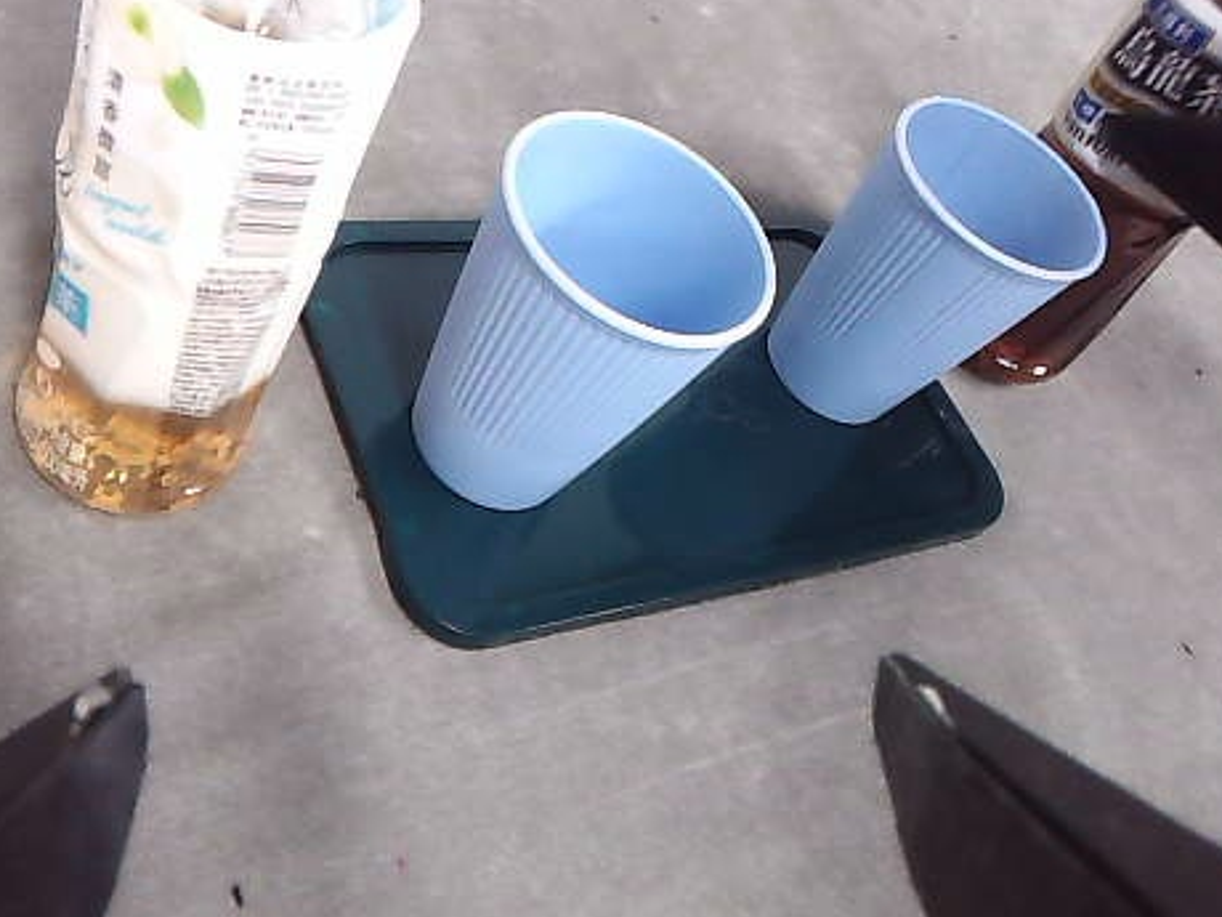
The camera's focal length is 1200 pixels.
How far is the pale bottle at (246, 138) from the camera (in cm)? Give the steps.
Physical span ~ 6.3 cm
Edge pixels: (64, 107), (363, 159)
Apparent span = sqrt((363 - 64)**2 + (159 - 107)**2) = 303 px
Distance from the camera = focal length * physical span / apparent span = 1200 * 6.3 / 303 = 25.0 cm
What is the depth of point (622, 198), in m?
0.38
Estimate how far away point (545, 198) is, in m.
0.36
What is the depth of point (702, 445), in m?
0.46
